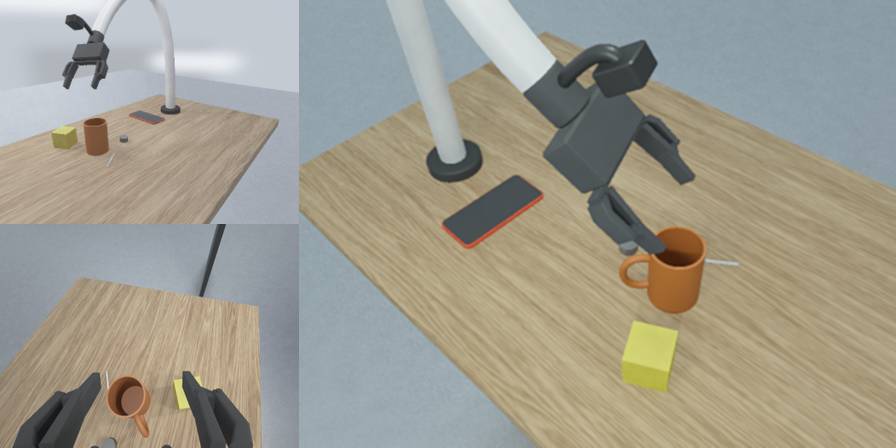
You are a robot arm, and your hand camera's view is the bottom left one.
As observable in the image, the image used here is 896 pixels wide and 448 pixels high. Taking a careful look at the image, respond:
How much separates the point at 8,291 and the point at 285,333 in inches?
113.21

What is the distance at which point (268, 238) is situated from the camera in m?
1.772

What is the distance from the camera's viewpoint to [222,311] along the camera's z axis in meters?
0.417

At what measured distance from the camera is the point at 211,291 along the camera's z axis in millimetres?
1443

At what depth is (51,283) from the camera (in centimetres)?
173.1

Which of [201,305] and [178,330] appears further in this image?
[201,305]

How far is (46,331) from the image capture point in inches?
17.32

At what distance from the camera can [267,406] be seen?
922 mm

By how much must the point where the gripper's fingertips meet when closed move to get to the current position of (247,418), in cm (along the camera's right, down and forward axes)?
(20.2, 11.6, 13.2)

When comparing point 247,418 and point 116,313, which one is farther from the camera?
point 116,313

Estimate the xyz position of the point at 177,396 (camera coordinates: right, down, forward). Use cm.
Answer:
(5.3, 11.3, 27.1)

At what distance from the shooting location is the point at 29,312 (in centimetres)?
153.1

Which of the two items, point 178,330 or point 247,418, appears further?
point 178,330

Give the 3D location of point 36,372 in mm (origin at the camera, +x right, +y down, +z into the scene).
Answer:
(-294, 96, 377)

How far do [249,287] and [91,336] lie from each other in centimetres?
159.1

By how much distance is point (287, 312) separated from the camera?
1.242m

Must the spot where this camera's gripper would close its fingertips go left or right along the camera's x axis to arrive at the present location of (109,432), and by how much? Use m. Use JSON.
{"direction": "left", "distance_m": 0.074}

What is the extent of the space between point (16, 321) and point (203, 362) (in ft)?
6.183

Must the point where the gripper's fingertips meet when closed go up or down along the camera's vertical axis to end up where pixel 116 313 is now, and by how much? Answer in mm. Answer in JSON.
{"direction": "up", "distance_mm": 119}

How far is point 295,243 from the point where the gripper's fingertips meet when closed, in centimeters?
256.0

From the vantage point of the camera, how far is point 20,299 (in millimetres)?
1648

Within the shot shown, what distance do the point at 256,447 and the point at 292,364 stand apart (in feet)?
3.707

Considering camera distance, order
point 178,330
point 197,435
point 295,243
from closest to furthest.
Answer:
point 197,435, point 178,330, point 295,243

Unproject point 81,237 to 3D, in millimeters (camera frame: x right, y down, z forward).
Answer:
(-1048, -1513, 2218)

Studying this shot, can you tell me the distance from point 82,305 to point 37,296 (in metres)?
1.601

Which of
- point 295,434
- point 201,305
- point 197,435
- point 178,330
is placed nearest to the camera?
point 197,435

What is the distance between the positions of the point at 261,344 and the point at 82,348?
50.45 inches
